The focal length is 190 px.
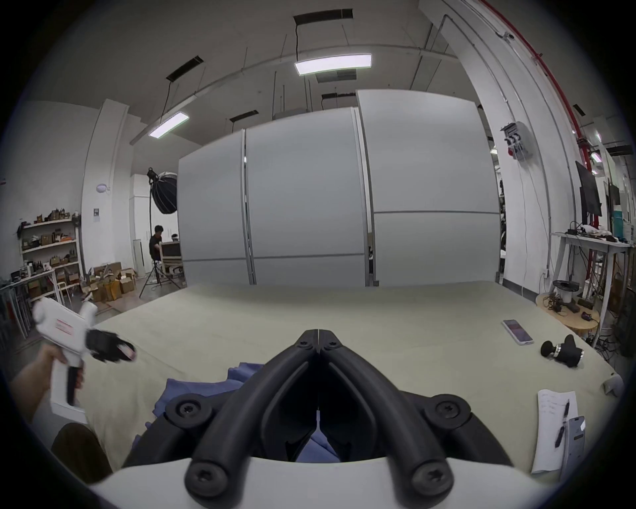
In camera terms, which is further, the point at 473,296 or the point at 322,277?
the point at 322,277

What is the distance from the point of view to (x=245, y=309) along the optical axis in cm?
79.9

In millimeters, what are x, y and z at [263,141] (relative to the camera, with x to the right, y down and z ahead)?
(-476, -992, 1422)

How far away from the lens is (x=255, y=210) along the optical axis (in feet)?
4.987

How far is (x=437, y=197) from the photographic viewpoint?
1.204 m

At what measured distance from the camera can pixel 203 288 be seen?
3.613 ft

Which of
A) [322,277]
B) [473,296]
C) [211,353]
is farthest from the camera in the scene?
[322,277]

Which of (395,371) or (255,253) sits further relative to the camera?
(255,253)

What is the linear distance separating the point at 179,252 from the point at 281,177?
10.584 ft

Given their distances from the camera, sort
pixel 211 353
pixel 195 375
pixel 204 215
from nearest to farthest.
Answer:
1. pixel 195 375
2. pixel 211 353
3. pixel 204 215

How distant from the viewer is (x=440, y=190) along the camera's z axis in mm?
1189

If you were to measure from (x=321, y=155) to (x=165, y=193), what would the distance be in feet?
9.865

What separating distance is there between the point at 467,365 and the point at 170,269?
5527 millimetres

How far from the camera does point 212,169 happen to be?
154.5 centimetres

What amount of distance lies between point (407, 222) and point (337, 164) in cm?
68.2

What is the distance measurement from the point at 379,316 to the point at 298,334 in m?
0.308

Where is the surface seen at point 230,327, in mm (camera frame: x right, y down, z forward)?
(-329, 272, 630)

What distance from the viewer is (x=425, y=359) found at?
38.8 centimetres

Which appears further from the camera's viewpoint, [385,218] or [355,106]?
[355,106]

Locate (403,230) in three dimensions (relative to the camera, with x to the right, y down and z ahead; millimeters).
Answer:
(630, -181, 1290)

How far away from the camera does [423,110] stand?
1.102 meters

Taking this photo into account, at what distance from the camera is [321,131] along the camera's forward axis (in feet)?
4.324

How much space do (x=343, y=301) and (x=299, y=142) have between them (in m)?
1.275
